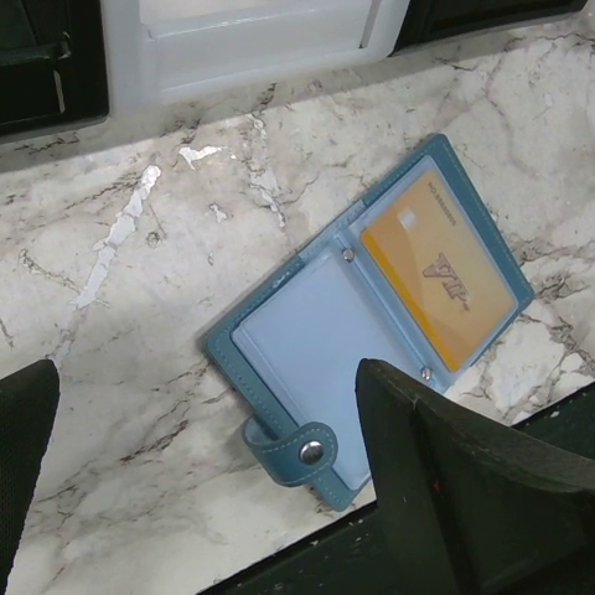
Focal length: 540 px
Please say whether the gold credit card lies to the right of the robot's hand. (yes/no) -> yes
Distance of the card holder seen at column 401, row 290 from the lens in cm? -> 24.9 centimetres
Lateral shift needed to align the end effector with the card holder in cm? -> right by 8.6 centimetres
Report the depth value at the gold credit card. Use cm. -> 25.2 centimetres
